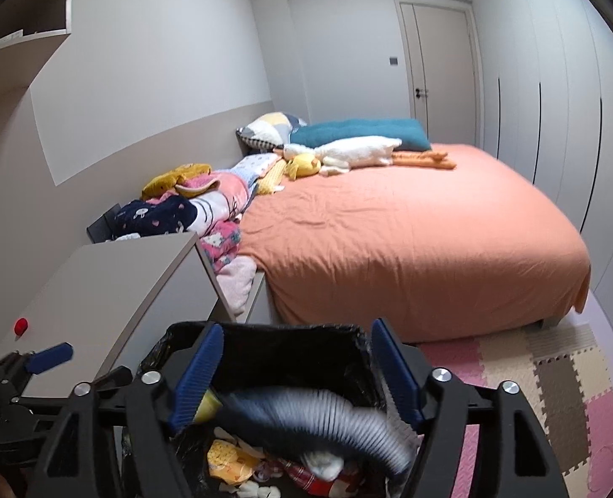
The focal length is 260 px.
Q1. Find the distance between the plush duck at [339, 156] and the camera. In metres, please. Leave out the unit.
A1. 1.527

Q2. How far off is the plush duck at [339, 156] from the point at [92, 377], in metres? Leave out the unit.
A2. 1.577

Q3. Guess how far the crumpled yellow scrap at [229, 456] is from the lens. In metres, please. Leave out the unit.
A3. 0.347

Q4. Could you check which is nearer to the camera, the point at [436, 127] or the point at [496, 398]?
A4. point at [496, 398]

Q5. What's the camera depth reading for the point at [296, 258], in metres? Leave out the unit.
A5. 0.884

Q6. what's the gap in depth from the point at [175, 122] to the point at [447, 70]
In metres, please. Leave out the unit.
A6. 1.059

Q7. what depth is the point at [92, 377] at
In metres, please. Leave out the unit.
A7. 0.221

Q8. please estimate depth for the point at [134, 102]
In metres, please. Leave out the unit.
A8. 0.777

